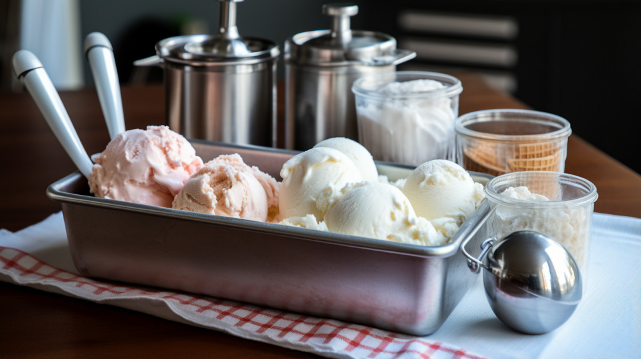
What's your best estimate of how long the pink ice cream scoop @ (144, 166) is (mm)? Roughly is fine. Digits only.
74
I need the length of the vanilla ice cream scoop @ (380, 215). In mm, please. Roughly is fine. Digits only.
70
